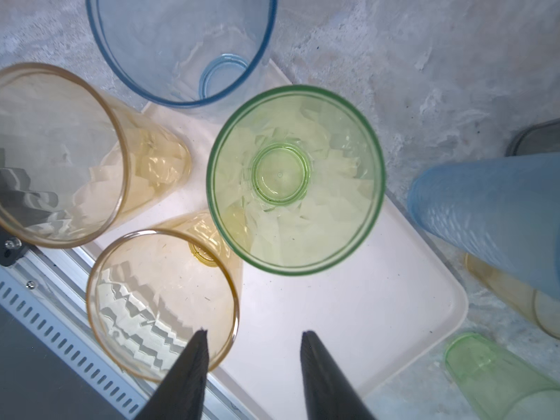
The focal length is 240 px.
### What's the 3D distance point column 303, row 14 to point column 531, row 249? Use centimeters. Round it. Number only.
24

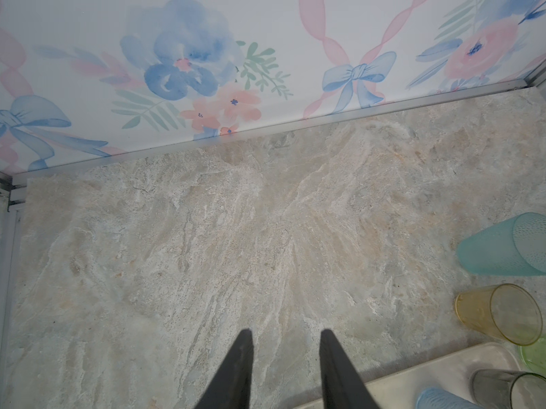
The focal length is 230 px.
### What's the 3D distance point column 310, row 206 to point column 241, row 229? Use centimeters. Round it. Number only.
13

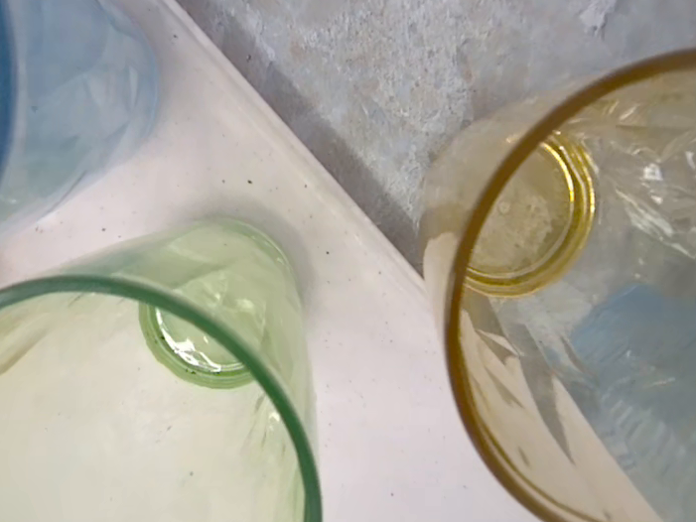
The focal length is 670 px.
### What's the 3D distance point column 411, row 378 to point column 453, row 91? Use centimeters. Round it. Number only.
10

